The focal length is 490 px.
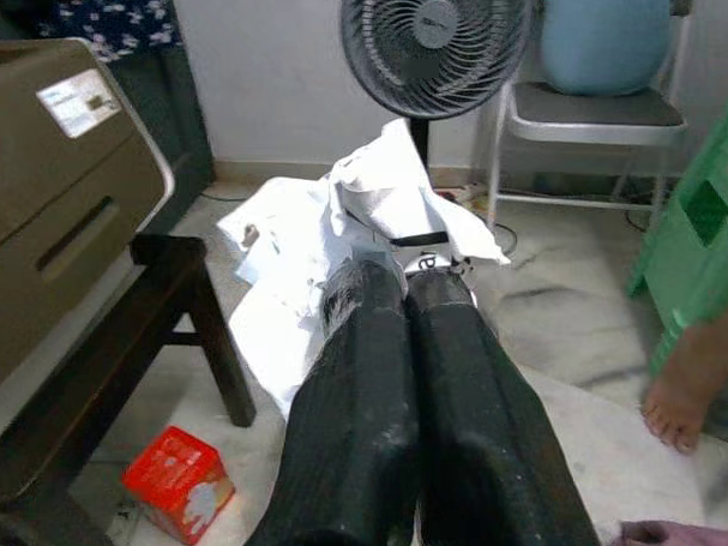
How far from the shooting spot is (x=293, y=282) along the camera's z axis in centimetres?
12.0

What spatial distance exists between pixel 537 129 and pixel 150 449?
98.1 cm

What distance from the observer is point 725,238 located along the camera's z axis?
82.7 cm

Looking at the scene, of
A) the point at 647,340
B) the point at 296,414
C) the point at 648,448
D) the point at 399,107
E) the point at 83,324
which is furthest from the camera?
the point at 647,340

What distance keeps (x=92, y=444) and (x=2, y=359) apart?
17.6 centimetres

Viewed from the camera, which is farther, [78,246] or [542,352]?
[542,352]

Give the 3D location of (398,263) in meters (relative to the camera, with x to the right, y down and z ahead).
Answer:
(0.007, -0.002, 0.097)

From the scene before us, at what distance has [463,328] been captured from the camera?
0.232ft

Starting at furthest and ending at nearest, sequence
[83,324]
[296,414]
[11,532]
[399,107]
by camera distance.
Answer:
[399,107] → [83,324] → [11,532] → [296,414]

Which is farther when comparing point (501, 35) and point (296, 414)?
point (501, 35)

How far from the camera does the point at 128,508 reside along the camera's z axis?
0.83 meters

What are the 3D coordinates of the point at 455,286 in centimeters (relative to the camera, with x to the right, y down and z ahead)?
(1.6, 0.2, 8.6)

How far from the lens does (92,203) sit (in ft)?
1.62

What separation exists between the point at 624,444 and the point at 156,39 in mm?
1384

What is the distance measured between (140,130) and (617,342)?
1006 millimetres

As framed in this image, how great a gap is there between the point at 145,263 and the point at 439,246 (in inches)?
26.25

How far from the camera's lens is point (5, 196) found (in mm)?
406

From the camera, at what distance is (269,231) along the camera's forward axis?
0.406 ft

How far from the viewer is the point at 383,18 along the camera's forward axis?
0.64 m

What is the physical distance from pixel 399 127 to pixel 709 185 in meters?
1.09

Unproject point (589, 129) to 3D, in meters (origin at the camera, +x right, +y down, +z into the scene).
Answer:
(0.481, -0.308, 1.030)

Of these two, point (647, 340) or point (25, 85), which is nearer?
point (25, 85)

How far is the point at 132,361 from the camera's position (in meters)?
0.56
